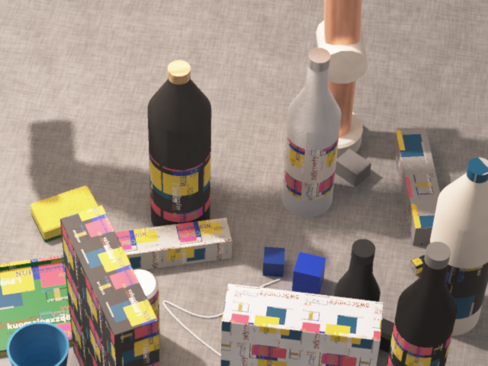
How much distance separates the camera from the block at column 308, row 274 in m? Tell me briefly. About 2.15 metres from the camera.
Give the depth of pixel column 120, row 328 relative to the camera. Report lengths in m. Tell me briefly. The camera is 1.79 metres from pixel column 120, row 328.
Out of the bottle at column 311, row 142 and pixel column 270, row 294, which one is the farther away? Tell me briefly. It would be the bottle at column 311, row 142.
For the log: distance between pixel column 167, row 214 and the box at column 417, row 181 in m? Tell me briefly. Somewhere around 0.38 metres.
